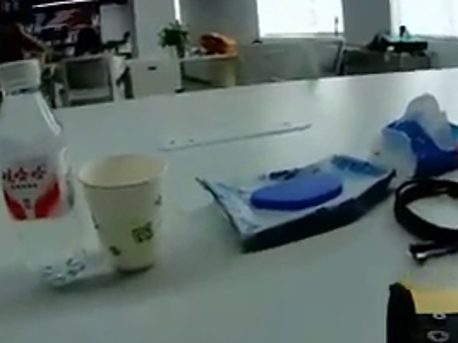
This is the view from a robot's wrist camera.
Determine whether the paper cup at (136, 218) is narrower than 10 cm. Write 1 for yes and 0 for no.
1

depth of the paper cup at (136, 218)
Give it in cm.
26.6 cm

